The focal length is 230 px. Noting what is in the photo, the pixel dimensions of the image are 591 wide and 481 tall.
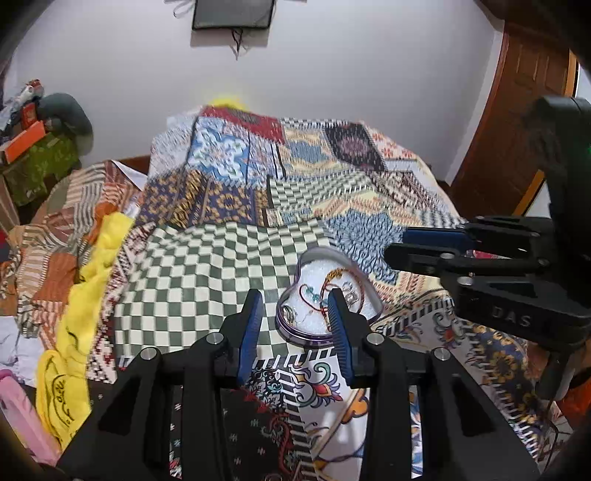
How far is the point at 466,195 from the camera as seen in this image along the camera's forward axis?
5.284 feet

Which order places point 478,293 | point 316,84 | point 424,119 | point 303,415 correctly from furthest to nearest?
point 424,119 > point 316,84 > point 303,415 > point 478,293

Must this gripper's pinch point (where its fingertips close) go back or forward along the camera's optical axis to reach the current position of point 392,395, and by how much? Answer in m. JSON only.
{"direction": "back", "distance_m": 0.081}

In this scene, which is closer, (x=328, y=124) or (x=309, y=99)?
(x=328, y=124)

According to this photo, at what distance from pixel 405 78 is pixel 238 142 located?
1.394 meters

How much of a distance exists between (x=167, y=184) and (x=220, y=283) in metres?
0.251

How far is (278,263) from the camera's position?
10.07 inches

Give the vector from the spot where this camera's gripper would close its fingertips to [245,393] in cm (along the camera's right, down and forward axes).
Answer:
(-4.2, 9.2, 2.2)

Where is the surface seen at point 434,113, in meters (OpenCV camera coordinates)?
(1.077, -0.977, 1.332)

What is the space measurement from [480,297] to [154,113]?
145.1cm

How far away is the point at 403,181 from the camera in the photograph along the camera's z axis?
22.34 inches

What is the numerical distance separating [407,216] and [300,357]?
0.258m

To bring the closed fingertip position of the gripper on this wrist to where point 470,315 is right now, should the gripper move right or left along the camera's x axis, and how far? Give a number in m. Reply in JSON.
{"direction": "right", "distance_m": 0.072}

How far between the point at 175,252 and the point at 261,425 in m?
0.200

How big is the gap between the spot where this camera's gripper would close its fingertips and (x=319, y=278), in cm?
9.9

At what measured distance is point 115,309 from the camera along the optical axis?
179 mm

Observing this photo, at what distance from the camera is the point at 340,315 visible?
3.76 inches

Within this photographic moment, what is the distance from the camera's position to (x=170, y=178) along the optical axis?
14.34 inches

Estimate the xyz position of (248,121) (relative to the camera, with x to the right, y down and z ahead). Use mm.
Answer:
(-133, -326, 566)

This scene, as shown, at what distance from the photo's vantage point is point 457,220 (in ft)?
1.218

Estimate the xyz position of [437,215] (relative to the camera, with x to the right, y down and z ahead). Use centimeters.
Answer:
(26.9, -4.4, 37.3)

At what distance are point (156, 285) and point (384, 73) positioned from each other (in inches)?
62.06

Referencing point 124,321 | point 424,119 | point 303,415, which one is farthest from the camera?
point 424,119

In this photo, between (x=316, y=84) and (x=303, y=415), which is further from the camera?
(x=316, y=84)

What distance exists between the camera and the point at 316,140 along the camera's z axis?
0.645 m

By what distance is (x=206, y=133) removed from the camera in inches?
15.98
